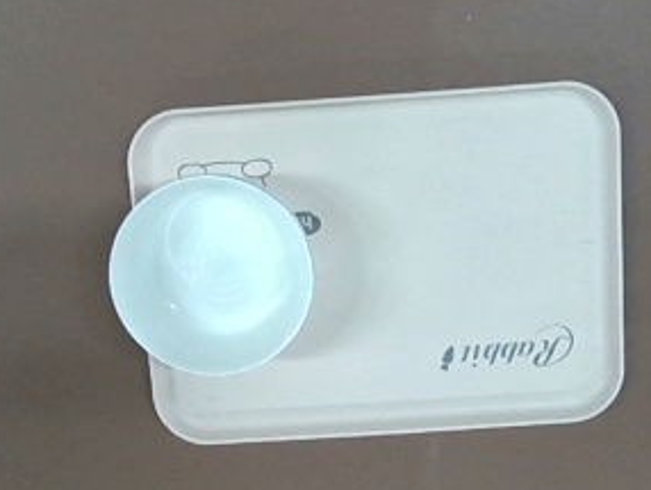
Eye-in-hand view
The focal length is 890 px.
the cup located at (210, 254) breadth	11.9 cm
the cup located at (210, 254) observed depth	55.2 cm
